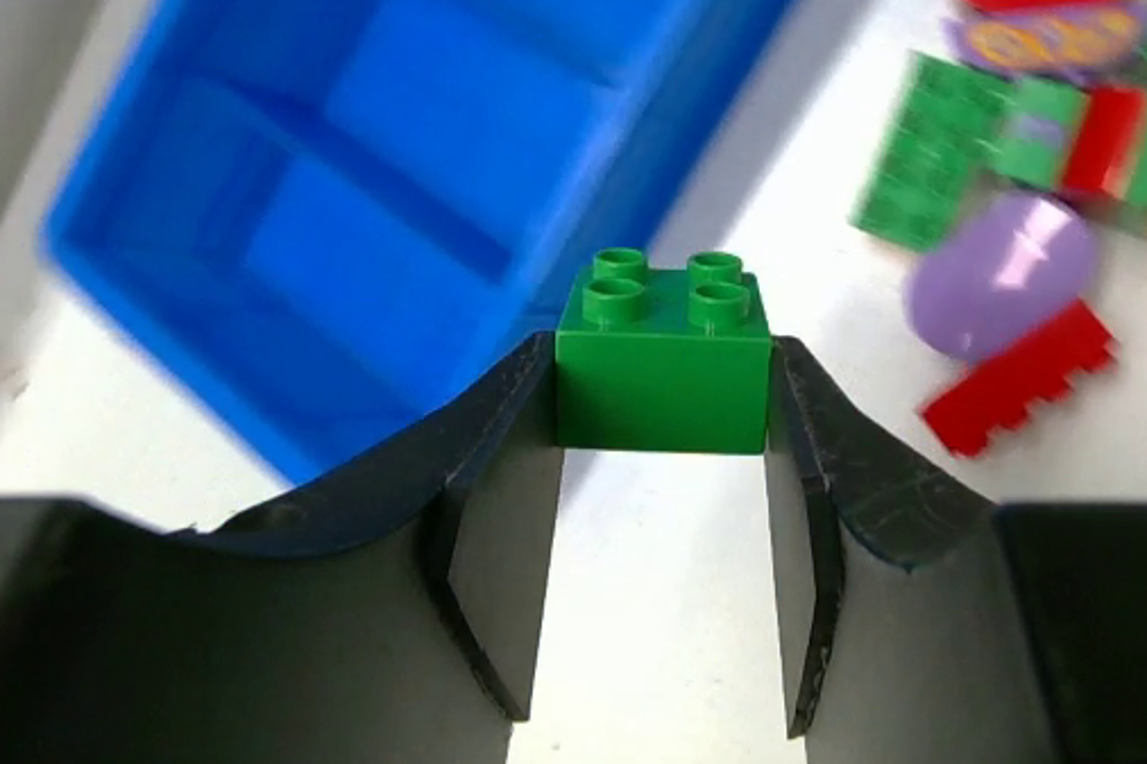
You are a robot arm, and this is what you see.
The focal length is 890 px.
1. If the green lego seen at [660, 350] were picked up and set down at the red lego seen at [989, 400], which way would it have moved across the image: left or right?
right
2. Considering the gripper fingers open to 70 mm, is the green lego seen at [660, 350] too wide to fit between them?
No
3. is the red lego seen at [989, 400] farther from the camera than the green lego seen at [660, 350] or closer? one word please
farther
